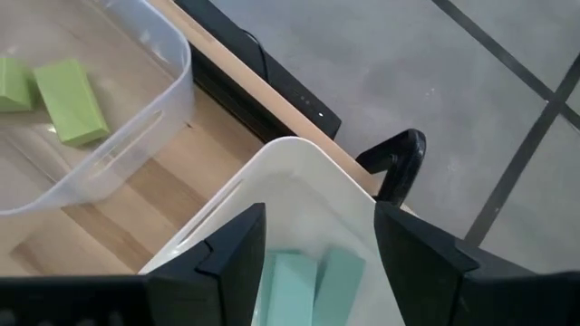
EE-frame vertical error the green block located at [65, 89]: up: 3.1 cm
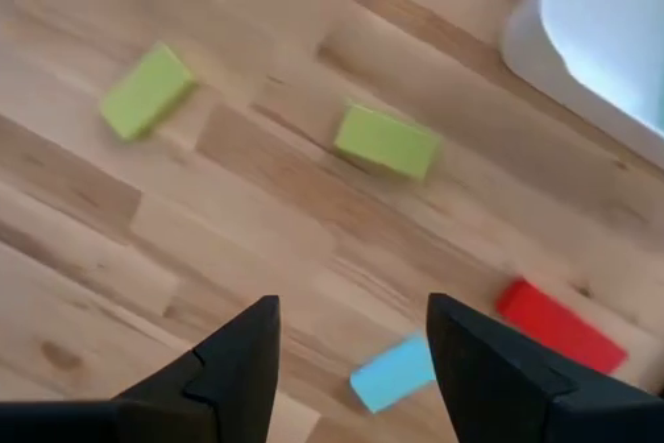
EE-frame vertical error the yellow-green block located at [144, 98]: up: 4.3 cm
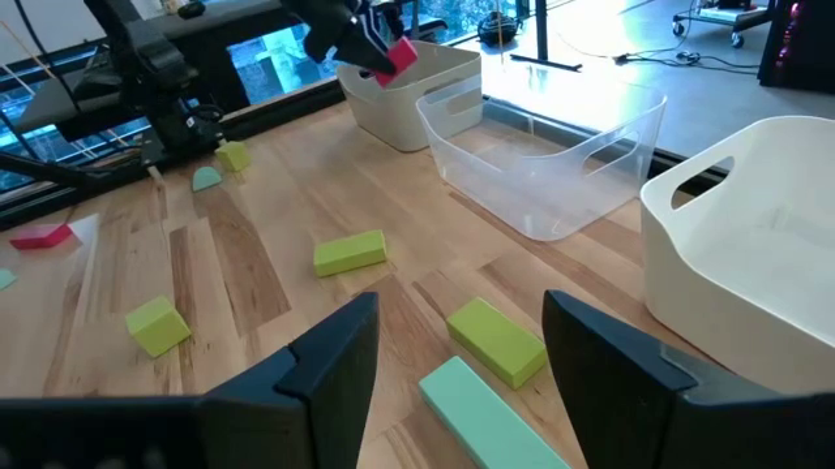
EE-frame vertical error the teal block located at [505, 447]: down: 11.3 cm
